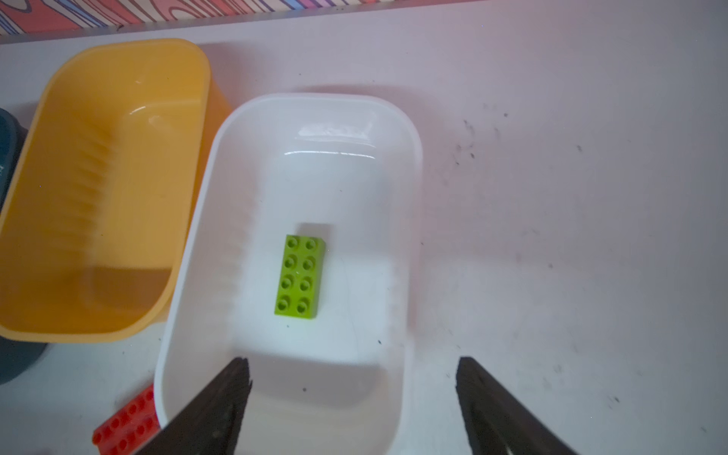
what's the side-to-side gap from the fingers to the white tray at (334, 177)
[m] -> left by 0.012
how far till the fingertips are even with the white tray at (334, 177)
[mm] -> 181
